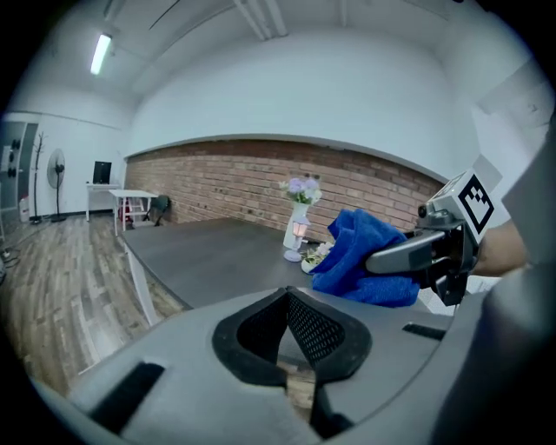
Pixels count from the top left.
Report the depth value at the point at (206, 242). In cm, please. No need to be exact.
51cm
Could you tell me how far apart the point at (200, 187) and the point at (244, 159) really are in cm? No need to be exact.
56cm
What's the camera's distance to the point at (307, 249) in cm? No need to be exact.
70cm
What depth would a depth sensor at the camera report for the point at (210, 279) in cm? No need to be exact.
30cm
